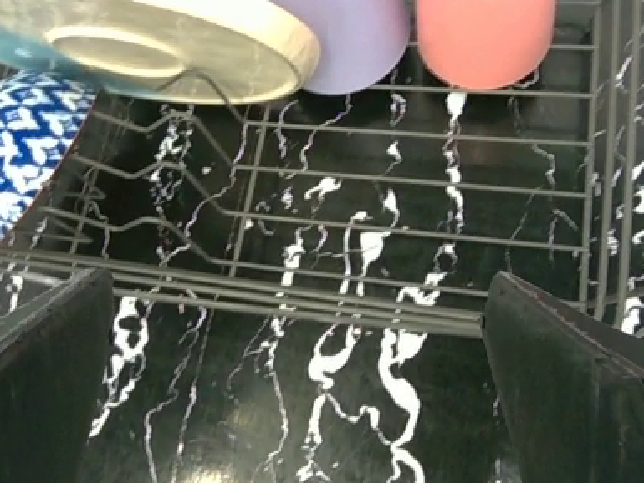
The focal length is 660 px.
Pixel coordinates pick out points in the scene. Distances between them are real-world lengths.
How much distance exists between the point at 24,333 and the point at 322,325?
0.954ft

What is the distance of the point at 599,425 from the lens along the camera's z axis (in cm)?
9.5

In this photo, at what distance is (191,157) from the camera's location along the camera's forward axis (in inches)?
17.13

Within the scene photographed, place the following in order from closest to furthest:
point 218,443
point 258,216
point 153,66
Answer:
point 153,66, point 218,443, point 258,216

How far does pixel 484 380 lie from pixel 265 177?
180 mm

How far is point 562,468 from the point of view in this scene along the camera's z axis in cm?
10.9

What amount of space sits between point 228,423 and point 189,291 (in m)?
0.083

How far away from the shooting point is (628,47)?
39.6cm

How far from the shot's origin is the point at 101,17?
28.2 cm

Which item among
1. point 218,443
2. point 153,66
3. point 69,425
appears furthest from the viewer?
point 218,443

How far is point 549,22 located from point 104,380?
0.332 meters

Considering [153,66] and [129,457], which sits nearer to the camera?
[153,66]

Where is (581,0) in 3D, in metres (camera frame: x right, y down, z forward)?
(0.163, -0.152, 0.408)

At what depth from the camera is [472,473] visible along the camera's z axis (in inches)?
13.92

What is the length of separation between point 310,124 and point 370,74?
60 mm

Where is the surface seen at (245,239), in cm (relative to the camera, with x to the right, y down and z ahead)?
(-4.9, -0.1, 41.3)

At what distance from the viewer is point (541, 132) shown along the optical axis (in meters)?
0.393

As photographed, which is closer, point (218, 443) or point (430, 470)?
point (430, 470)

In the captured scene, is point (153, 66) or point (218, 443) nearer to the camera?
point (153, 66)

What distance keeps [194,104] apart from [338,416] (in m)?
0.216

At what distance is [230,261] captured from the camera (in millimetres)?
409

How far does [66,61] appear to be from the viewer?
13.91 inches

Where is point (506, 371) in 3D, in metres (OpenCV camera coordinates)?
(0.038, 0.027, 0.137)
